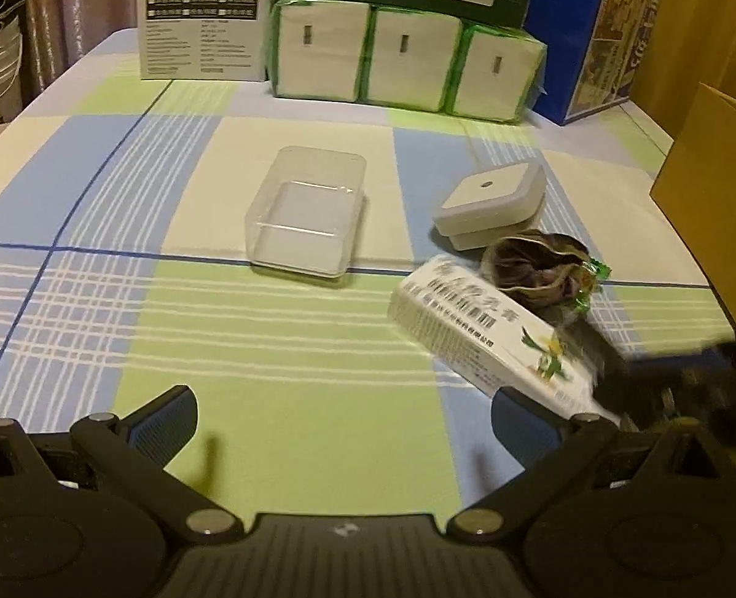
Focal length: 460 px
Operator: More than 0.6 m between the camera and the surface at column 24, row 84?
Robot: yes
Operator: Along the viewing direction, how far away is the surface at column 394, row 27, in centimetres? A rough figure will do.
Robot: Somewhere near 35 cm.
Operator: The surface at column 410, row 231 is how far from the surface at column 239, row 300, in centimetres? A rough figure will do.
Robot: Close to 12 cm.
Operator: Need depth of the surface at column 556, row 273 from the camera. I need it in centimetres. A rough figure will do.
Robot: 22 cm from the camera.
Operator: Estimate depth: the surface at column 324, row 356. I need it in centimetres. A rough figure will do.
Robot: Close to 21 cm.
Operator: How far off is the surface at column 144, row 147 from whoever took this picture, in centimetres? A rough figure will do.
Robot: 31 cm, roughly.
